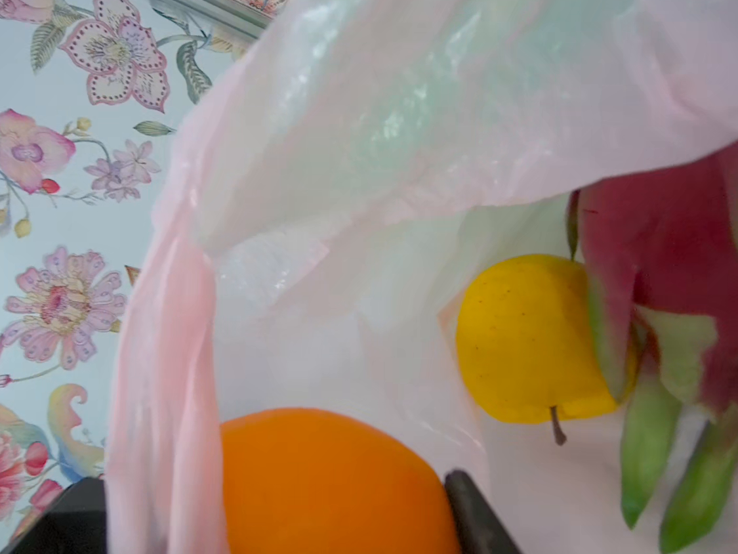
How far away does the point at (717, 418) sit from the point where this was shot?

Approx. 18.0cm.

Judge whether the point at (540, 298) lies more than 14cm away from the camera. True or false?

True.

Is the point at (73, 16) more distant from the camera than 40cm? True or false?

True.

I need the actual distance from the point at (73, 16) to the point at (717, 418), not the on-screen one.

Approx. 77.3cm.

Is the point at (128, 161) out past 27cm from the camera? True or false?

True.

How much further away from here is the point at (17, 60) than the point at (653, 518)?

Approx. 31.9cm.

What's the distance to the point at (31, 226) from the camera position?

Approx. 53.4cm.

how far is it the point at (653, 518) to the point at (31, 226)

Approx. 67.5cm.

